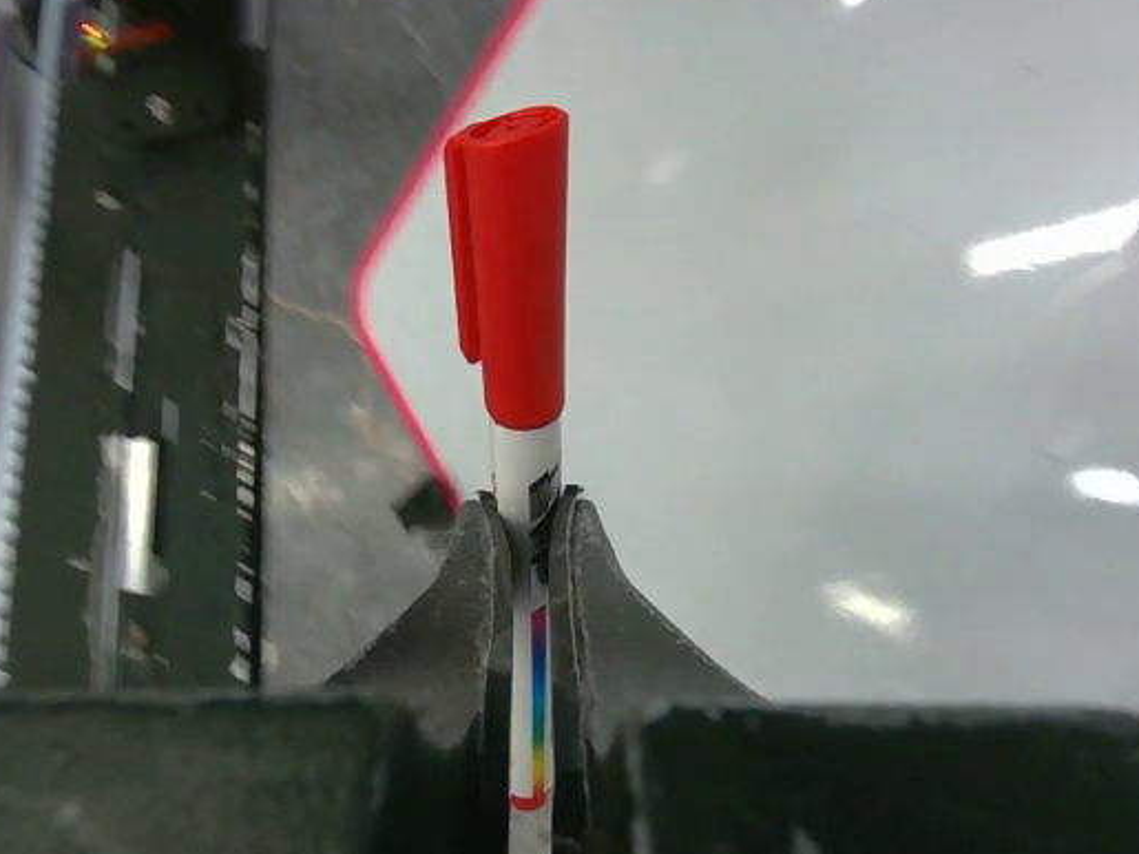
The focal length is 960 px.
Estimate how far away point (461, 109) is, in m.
0.351
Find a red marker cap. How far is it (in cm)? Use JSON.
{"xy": [503, 155], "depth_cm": 10.5}
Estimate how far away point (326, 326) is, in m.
0.441
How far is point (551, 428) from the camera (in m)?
0.130
